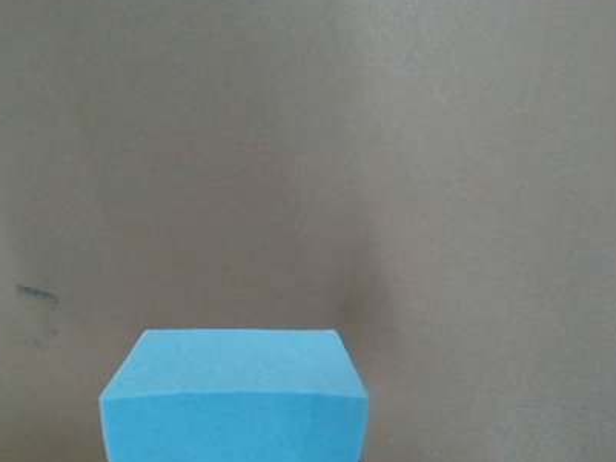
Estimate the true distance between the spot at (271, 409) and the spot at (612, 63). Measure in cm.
~17.6 cm
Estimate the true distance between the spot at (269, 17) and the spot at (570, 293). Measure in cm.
~15.2 cm
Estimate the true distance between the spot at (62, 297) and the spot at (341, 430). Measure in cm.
~16.1 cm
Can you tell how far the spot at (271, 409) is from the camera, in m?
~0.125 m
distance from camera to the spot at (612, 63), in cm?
~21.8 cm
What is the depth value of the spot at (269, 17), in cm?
~23.5 cm
